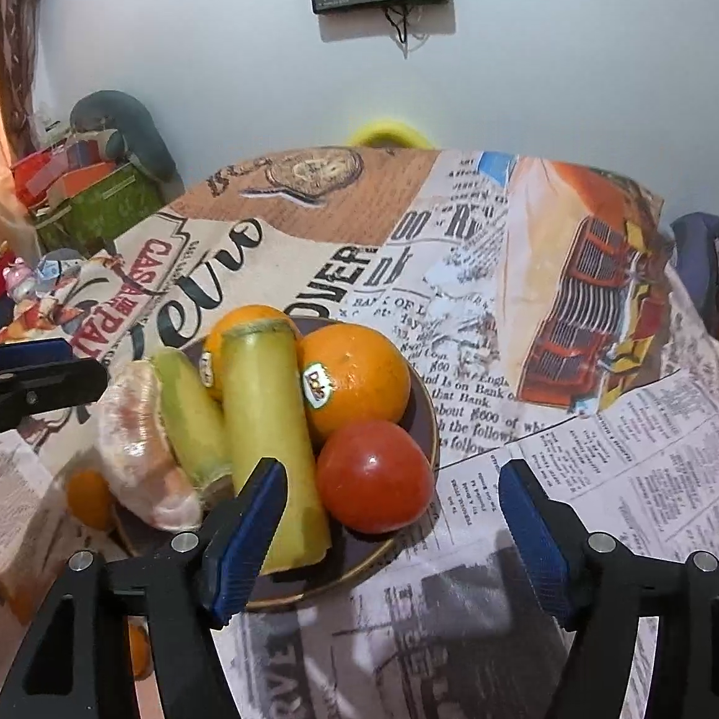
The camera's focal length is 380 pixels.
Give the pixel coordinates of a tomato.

(x=374, y=476)

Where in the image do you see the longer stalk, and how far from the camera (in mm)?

(x=272, y=439), 149 mm

